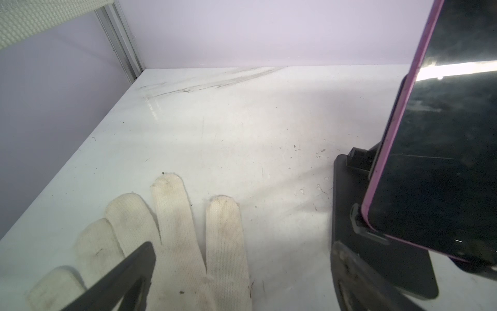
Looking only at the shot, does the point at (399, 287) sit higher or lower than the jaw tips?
Lower
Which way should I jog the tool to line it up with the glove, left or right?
Left
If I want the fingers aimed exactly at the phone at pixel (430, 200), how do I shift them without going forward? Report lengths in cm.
Right by 10.6 centimeters; up by 2.0 centimeters
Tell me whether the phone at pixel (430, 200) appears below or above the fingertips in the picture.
Above
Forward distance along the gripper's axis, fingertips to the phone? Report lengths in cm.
1.5 centimeters
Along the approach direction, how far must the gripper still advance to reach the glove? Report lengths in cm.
1.1 centimeters
